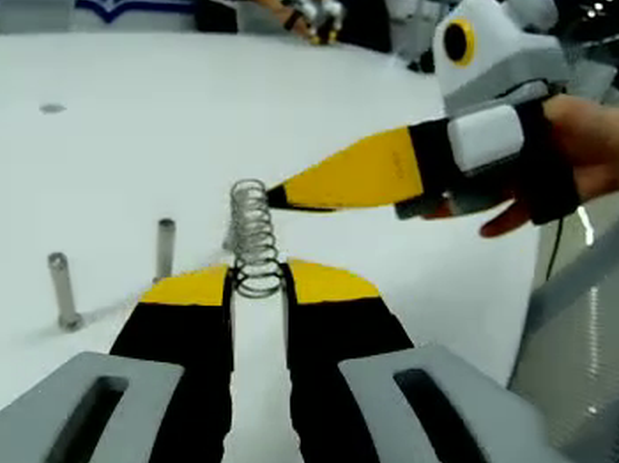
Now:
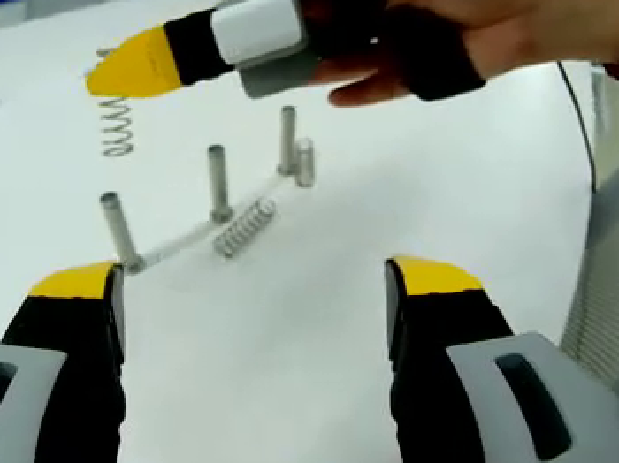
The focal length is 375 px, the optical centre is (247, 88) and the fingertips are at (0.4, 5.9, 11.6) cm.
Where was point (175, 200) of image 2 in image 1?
[118, 264]
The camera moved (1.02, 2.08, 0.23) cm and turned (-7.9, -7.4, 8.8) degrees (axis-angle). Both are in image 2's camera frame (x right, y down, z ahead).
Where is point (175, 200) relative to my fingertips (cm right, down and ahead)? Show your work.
Same point in image 1: (118, 264)
Lens distortion: too large to triangulate
Estimated depth ≈ 27.6 cm
Right of the camera ≈ -5.5 cm
Down from the camera ≈ 8.6 cm
From the fingertips = (right, down, depth) − fingertips = (-5.5, 8.6, 27.6) − (0.4, 5.9, 11.6) = (-5.9, 2.7, 16.0) cm
Would closing now pinch that exact spot? no
